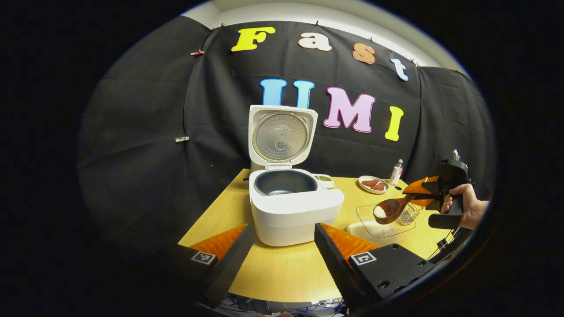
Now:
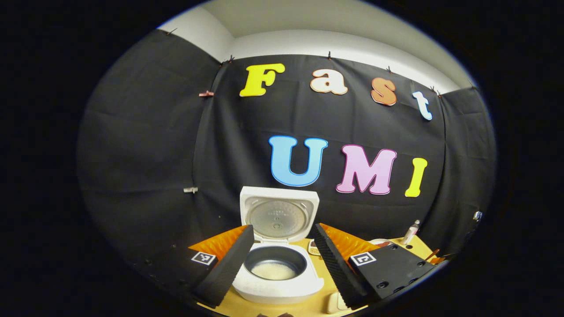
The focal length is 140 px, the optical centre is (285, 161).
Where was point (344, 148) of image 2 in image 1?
[329, 89]
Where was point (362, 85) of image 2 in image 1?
[345, 46]
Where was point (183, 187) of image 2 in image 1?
[174, 137]
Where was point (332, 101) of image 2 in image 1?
[318, 55]
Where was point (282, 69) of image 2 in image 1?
[272, 31]
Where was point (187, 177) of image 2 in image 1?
[179, 127]
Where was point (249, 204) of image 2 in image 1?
[256, 120]
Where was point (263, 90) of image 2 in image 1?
[255, 46]
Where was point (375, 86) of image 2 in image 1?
[356, 48]
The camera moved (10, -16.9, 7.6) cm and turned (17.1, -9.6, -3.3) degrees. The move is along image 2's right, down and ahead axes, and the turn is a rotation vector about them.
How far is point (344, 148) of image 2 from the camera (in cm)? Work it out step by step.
Match in image 1: (329, 89)
Lens distortion: too large to triangulate
Depth by eye: about 72.3 cm
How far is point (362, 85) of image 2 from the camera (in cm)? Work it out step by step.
Match in image 1: (345, 46)
Lens distortion: too large to triangulate
Depth by eye: about 67.7 cm
